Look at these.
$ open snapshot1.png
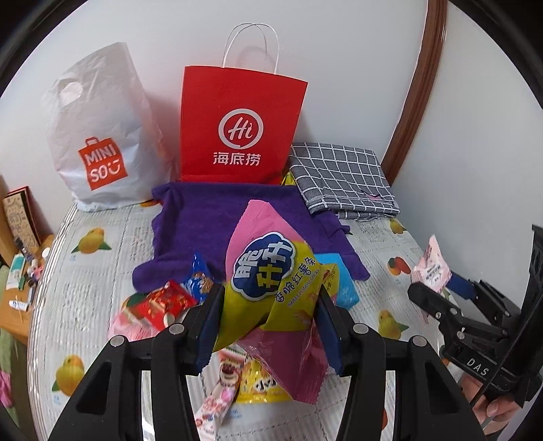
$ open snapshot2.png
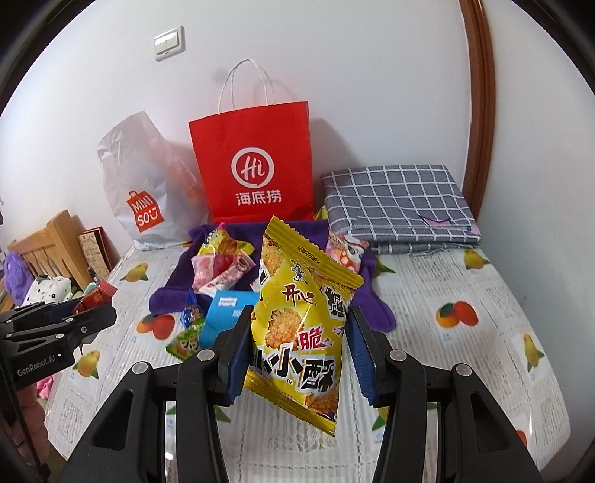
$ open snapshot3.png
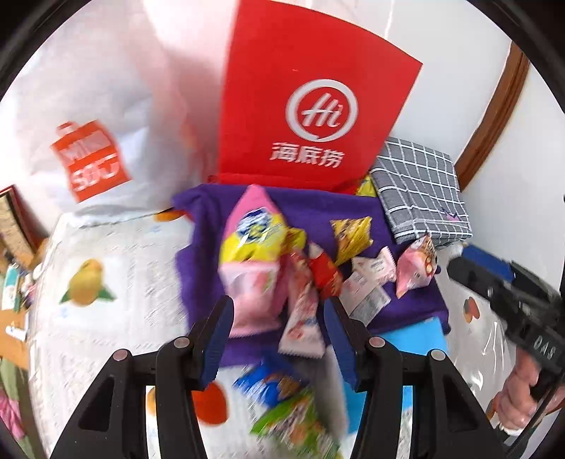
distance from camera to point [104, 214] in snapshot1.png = 334 millimeters
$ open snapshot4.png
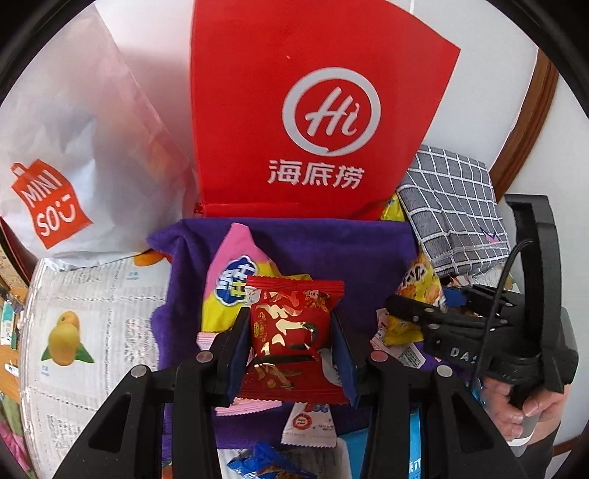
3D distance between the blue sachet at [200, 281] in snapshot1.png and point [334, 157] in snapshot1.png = 489 millimeters
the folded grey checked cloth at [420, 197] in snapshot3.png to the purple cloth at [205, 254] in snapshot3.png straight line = 383 millimeters
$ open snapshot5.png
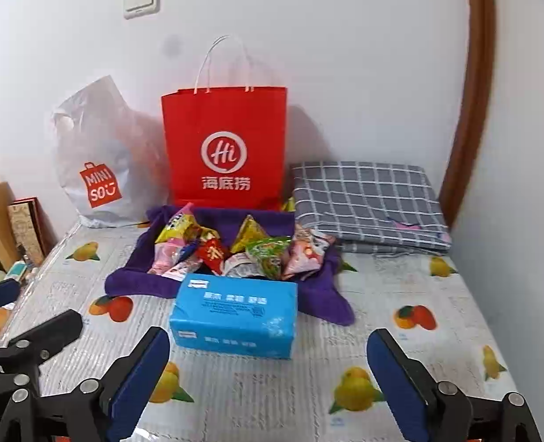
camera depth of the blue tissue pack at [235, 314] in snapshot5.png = 305 millimeters
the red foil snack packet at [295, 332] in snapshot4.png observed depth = 99 millimeters
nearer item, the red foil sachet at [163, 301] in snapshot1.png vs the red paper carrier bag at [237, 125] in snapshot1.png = the red foil sachet
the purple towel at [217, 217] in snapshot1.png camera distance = 390 millimeters
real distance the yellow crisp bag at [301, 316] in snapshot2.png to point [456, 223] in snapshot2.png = 477 millimeters
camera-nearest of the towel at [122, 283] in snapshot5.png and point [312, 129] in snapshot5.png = the towel at [122, 283] in snapshot5.png
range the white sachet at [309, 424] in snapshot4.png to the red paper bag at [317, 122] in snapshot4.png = 228 millimeters
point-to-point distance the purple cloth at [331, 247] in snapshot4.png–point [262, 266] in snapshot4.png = 123 millimeters
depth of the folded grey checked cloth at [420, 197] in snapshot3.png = 345 millimeters
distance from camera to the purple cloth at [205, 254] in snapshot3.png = 222 millimeters
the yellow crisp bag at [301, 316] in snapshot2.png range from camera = 90 millimeters
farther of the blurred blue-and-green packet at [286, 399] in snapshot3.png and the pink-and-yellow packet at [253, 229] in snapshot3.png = the pink-and-yellow packet
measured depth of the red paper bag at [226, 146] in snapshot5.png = 488 millimeters
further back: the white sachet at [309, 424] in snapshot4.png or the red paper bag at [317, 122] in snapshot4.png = the red paper bag
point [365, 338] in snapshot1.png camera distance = 64 millimeters
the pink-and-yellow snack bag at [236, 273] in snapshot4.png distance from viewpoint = 159 millimeters
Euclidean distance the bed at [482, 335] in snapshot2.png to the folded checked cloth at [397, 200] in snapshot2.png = 335 millimeters
